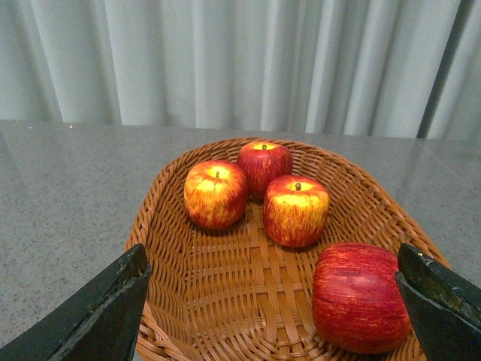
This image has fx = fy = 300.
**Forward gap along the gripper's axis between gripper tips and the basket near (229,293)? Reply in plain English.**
Looks like 97 millimetres.

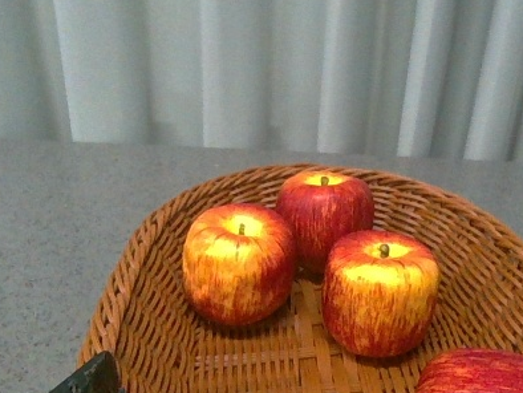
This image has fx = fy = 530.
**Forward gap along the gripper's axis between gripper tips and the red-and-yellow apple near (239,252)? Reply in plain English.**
Looks like 175 millimetres.

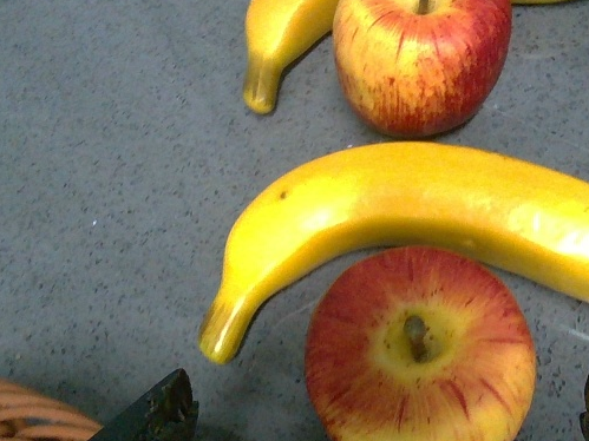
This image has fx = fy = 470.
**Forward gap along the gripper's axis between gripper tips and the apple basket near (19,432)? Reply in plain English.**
Looks like 13 millimetres.

